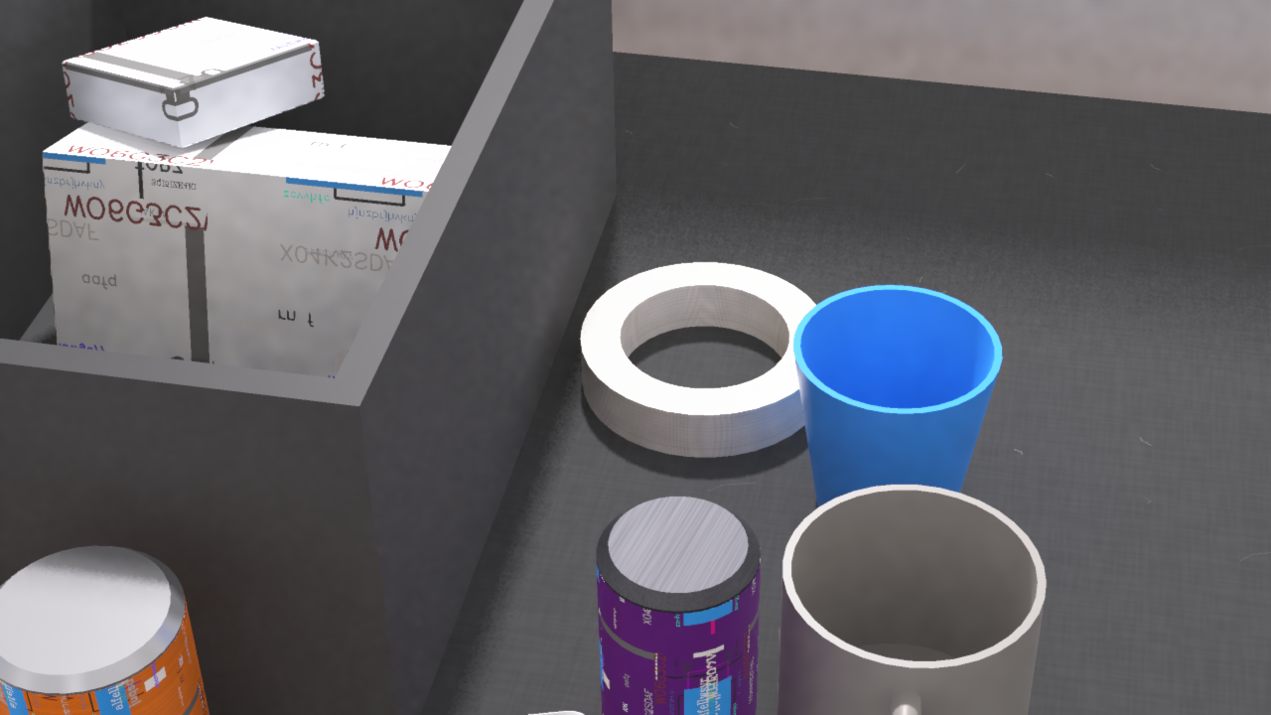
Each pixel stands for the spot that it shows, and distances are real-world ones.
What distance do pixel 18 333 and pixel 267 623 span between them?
29.6cm

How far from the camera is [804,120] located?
112.5cm

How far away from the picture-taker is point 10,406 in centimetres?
70.9

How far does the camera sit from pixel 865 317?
0.873 metres

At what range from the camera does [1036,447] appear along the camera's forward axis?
35.99 inches

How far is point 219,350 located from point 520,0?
0.729 ft

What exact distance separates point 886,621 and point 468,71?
1.221 ft

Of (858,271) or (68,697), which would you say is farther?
(858,271)

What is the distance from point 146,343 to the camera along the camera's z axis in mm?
934

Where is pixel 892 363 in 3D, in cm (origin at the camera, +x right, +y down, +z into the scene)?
(10.8, 0.3, 88.5)

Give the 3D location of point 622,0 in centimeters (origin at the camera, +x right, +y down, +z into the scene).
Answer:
(-0.8, -21.0, 124.1)

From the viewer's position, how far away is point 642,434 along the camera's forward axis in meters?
0.914

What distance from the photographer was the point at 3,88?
36.91 inches

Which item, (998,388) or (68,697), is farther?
(998,388)

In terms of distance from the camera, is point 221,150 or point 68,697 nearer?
point 68,697

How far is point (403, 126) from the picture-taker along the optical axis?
1.059m

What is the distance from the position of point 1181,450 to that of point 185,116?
17.86 inches
